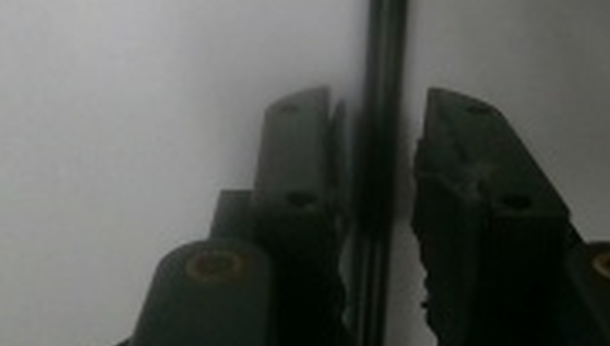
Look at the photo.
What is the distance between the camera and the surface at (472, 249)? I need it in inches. 2.9
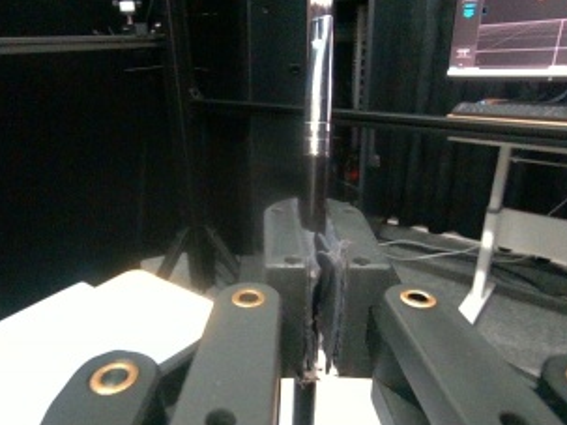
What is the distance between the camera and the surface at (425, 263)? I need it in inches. 77.1
